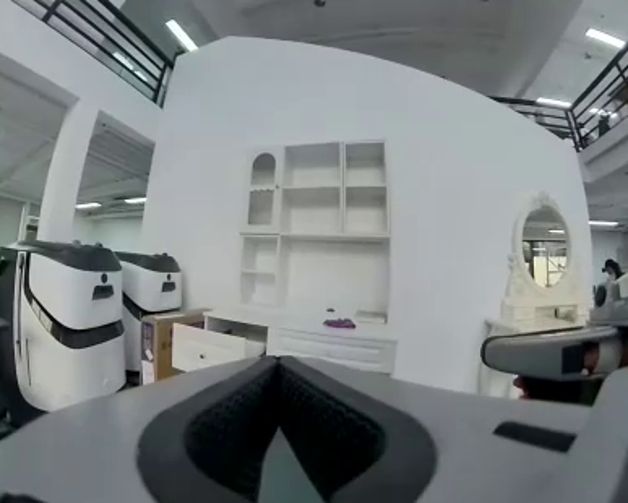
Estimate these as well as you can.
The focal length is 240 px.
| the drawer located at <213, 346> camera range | 0.95 metres. |
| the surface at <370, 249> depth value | 1.69 metres. |
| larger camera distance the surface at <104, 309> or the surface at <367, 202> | The surface at <367, 202>. |
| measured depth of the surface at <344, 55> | 1.86 metres. |
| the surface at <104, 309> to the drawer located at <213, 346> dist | 0.67 metres. |
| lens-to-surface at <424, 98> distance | 1.71 metres. |
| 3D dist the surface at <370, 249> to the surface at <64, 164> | 2.46 metres. |
